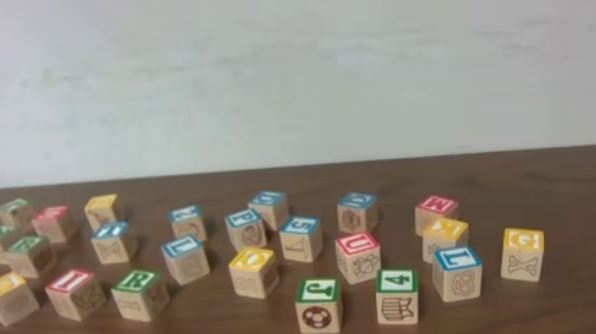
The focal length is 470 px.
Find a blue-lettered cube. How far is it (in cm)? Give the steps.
Pixel: (300, 233)
Opposite edges: (300, 217), (300, 260)
Apparent size = 260 - 217 = 43 px
True size ≈ 4.0 cm
Depth = focal length * true size / apparent size = 470 * 4.0 / 43 = 43.7 cm
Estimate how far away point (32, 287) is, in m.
0.446
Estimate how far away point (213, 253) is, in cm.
46.3
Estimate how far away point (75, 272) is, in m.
0.405
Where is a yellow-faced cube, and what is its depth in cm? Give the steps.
Pixel: (521, 255)
Opposite edges: (520, 280), (525, 230)
Apparent size = sqrt((525 - 520)^2 + (280 - 230)^2) = 50 px
True size ≈ 4.1 cm
Depth = focal length * true size / apparent size = 470 * 4.1 / 50 = 38.5 cm
